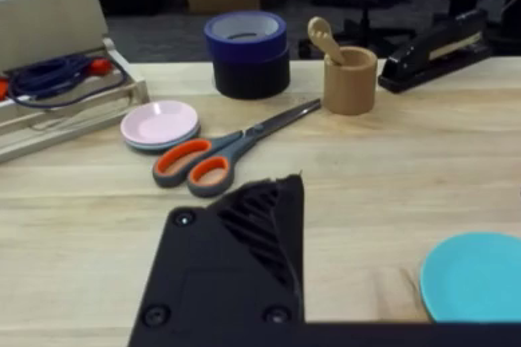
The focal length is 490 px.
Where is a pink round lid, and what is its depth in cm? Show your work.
Pixel: (161, 121)
Endpoints: (120, 128), (197, 116)
Size in pixels = sqrt((197 - 120)**2 + (128 - 116)**2) = 78 px
Actual size ~ 7.9 cm
Depth = focal length * actual size / size in pixels = 490 * 7.9 / 78 = 49.6 cm
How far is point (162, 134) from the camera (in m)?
0.504
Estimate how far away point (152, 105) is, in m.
0.540
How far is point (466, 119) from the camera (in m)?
0.541
